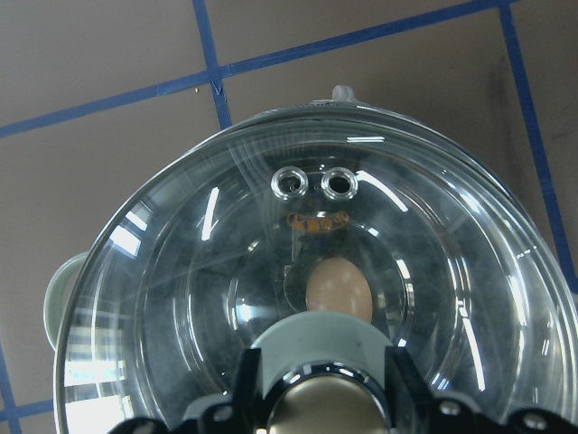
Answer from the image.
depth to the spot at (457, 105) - 33.6 centimeters
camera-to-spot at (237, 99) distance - 34.5 centimeters
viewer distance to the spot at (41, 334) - 35.5 centimeters
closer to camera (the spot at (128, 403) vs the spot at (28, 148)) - the spot at (128, 403)
